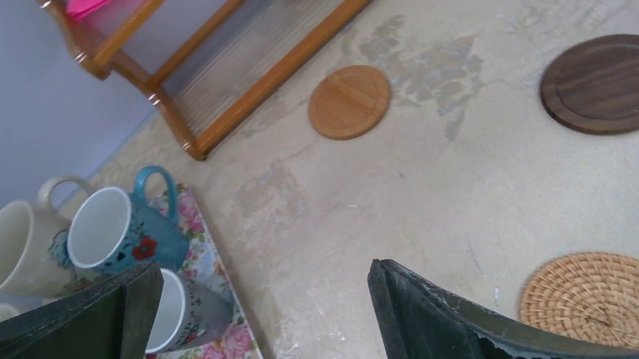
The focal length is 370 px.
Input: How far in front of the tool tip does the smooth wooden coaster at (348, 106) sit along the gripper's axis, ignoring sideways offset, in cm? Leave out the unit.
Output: 25.8
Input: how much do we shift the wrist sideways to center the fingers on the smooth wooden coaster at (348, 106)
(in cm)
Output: 7.5 to the right
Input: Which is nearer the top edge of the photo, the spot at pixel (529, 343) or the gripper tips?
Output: the gripper tips
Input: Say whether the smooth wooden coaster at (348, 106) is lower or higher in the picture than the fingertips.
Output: higher
